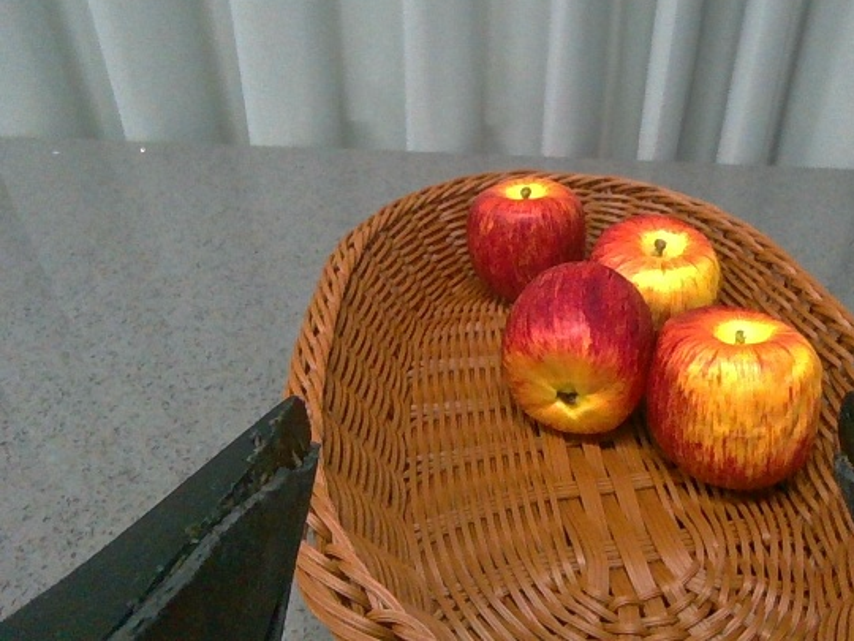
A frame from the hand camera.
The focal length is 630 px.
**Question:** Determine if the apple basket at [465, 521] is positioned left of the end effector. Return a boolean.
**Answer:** true

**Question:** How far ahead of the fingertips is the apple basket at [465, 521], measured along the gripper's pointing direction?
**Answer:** about 0.086 metres

